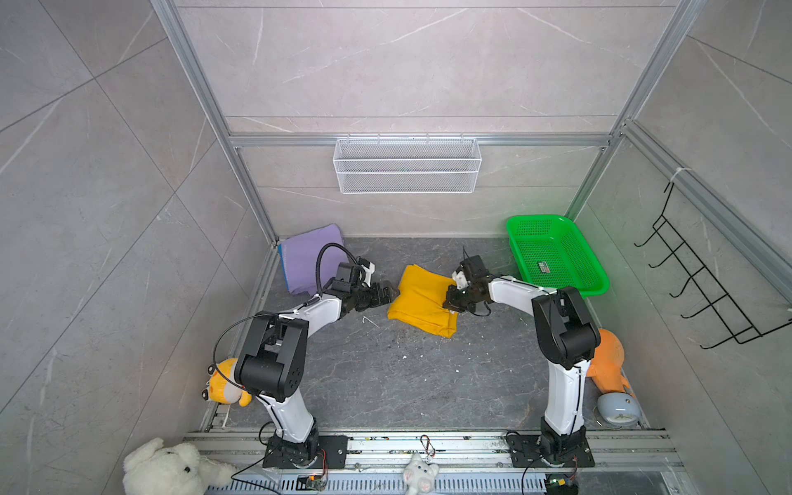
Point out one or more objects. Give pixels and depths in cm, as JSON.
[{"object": "white plush bear", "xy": [153, 467], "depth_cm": 55.7}, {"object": "black wire hook rack", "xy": [700, 280], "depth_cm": 69.6}, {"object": "white wire mesh basket", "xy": [359, 169], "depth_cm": 90.0}, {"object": "aluminium base rail", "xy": [366, 451], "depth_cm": 76.2}]
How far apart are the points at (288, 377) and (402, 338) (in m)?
0.51
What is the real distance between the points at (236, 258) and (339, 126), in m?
0.55
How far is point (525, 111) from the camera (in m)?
0.89
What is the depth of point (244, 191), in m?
1.05
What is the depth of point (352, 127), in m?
0.92
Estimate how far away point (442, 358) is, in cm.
91.0
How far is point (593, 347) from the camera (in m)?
0.56
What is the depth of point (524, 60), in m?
0.79
